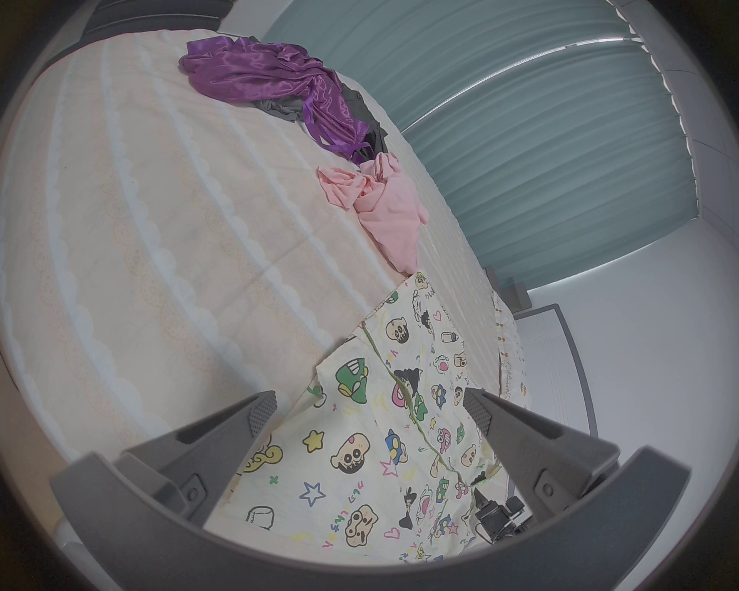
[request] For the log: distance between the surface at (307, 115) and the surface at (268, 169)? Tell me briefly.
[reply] Around 16.3 centimeters.
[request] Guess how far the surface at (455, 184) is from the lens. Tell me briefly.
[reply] About 125.6 centimeters from the camera.
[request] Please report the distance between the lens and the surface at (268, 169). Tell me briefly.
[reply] Approximately 20.8 centimeters.
